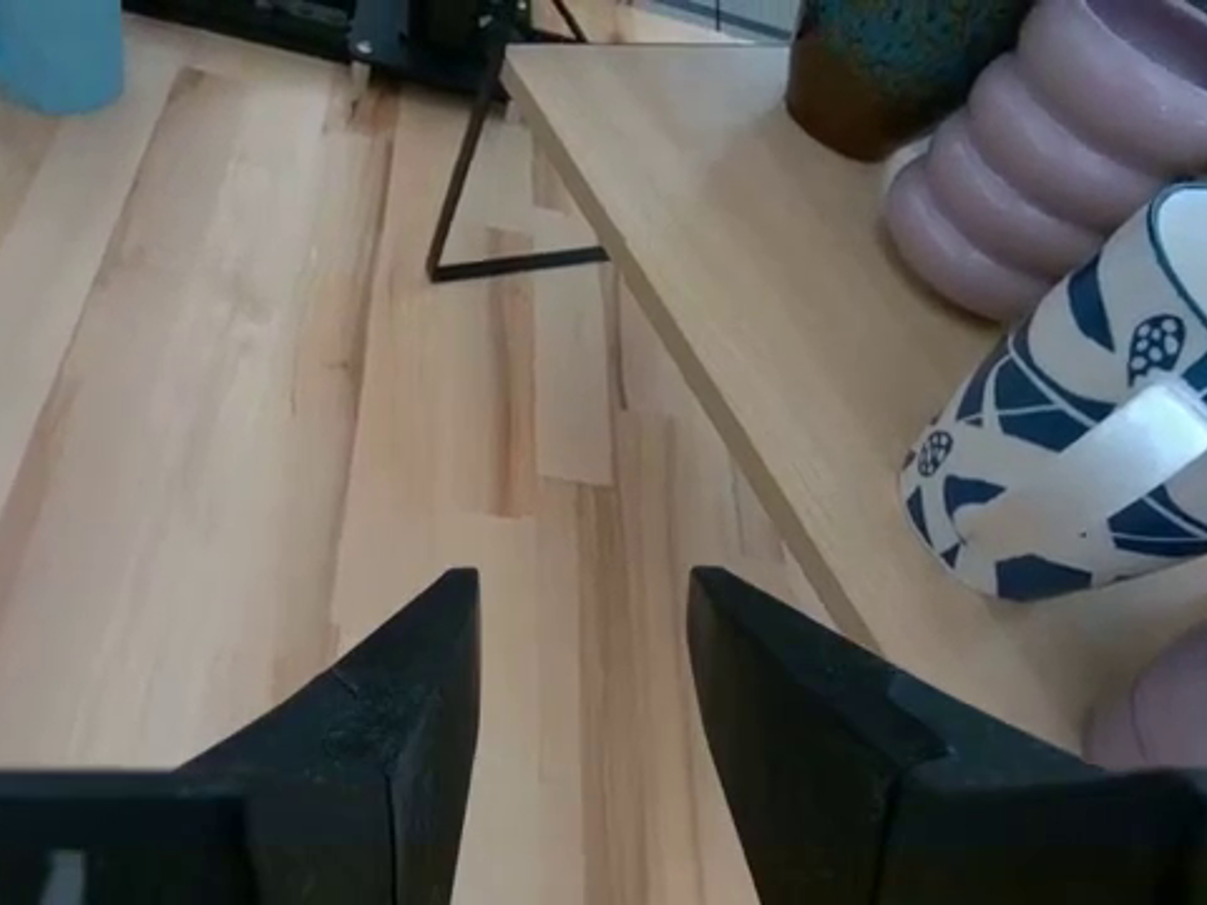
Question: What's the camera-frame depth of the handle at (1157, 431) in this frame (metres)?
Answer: Roughly 0.174 metres.

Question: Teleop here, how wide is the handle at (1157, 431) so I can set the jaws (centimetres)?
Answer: roughly 1.7 centimetres

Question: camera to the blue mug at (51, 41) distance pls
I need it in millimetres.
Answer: It's about 428 millimetres away.

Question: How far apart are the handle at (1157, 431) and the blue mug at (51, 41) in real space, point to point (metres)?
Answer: That's roughly 0.510 metres.

